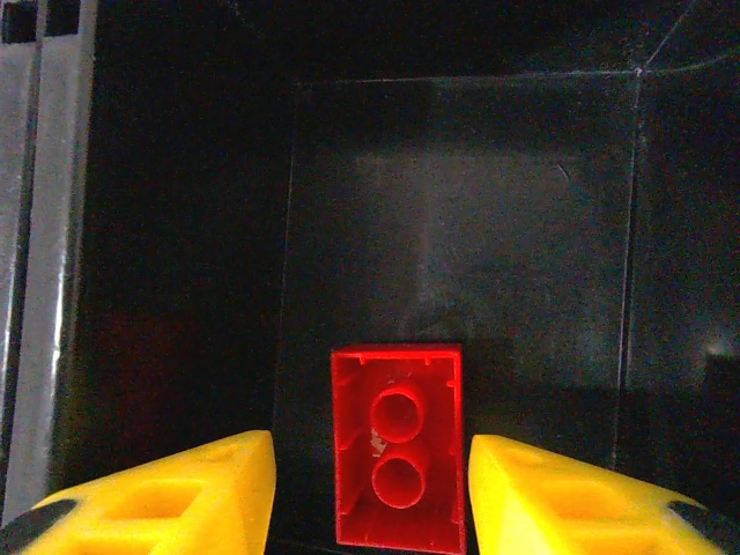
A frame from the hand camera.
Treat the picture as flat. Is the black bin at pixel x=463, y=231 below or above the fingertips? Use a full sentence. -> The black bin at pixel x=463, y=231 appears above the fingertips in the picture.
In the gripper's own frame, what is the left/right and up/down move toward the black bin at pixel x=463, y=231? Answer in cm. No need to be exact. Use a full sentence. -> Move the gripper 3 cm to the right and 3 cm up.
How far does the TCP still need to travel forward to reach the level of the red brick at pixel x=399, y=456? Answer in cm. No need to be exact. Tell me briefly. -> Approx. 1 cm.
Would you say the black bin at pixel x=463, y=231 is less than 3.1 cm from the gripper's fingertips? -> no
